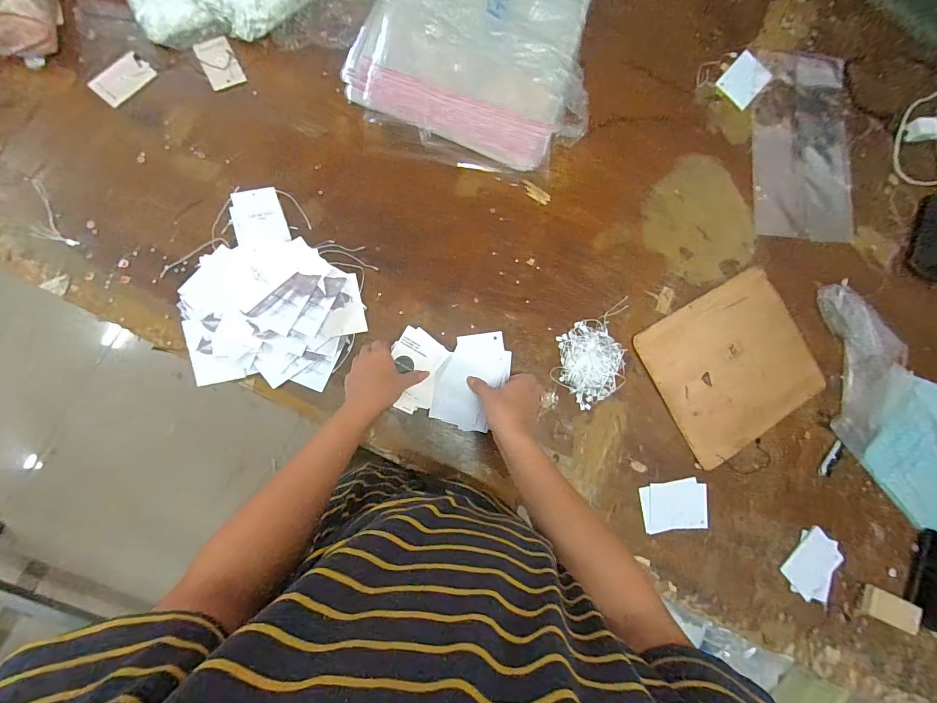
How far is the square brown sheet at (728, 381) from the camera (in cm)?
68.1
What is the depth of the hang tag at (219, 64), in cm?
61.2
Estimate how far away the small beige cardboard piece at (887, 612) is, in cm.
66.3
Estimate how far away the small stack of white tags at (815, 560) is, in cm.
66.8
